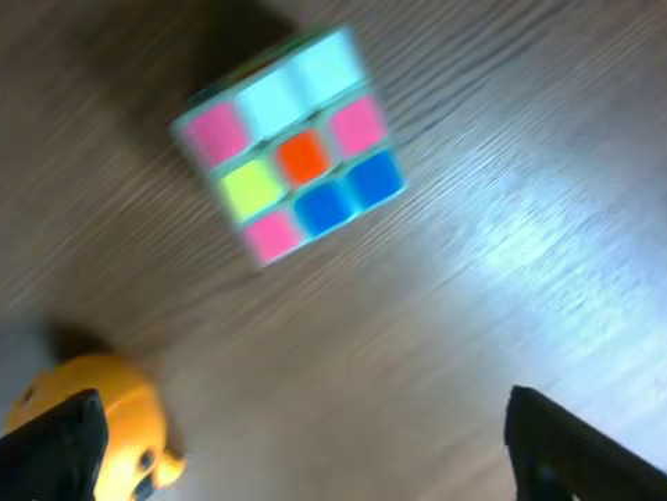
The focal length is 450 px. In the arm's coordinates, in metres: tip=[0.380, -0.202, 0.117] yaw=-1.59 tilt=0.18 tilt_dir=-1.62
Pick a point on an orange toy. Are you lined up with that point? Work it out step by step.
Orange toy: pixel (139, 466)
Going straight down, the gripper lands at: (260, 270)
Offset right in the picture ~ -0.053 m
Offset up in the picture ~ -0.093 m
Picture right, in the arm's axes = (cos(yaw), sin(yaw)) = (cos(-1.59), sin(-1.59)) = (-0.019, -1.000)
Picture up, in the arm's axes = (-sin(yaw), cos(yaw)) = (1.000, -0.019)
Move = offset right * picture right + offset up * picture up = -0.053 * (-0.019, -1.000) + (-0.093) * (1.000, -0.019) = (-0.092, 0.055) m
Target = tip + move = (0.380, -0.202) + (-0.092, 0.055) = (0.288, -0.147) m
Length of the move = sqrt((-0.092)**2 + 0.055**2) = 0.107 m
Lined up (within 0.02 m)? 0.107 >= 0.02, so no
